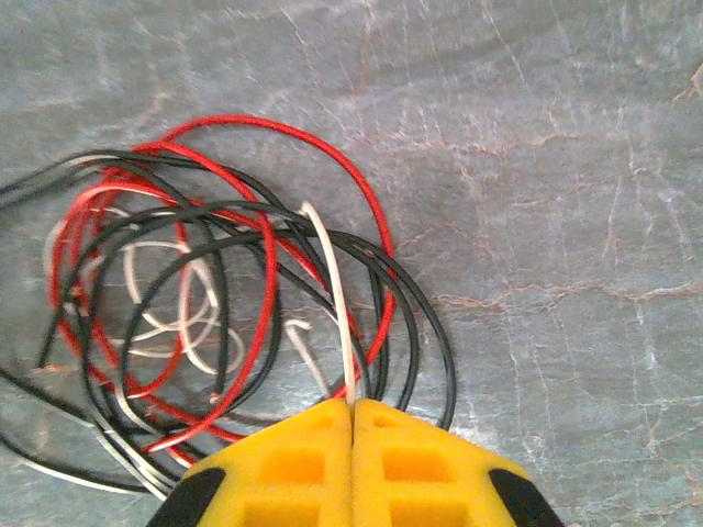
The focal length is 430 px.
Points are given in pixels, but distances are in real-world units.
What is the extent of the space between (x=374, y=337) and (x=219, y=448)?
0.08 m

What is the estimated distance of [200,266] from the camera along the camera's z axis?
16.3cm

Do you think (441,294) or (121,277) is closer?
(441,294)

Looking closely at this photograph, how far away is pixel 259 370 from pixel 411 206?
87 mm

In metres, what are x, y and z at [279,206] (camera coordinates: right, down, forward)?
(-0.028, -0.019, 0.157)

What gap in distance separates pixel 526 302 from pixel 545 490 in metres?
0.07

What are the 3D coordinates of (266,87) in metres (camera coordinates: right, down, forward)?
(-0.033, -0.064, 0.158)

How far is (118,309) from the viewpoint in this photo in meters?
0.18

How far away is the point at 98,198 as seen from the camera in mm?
169

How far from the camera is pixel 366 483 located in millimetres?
60

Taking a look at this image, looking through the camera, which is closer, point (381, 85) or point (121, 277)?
point (381, 85)

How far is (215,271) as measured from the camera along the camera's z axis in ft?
0.51

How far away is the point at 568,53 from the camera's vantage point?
14.0 centimetres

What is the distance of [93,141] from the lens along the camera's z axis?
0.17 meters

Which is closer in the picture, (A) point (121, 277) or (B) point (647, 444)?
(B) point (647, 444)

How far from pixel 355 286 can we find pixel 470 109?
7.4cm

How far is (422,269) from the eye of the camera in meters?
0.15
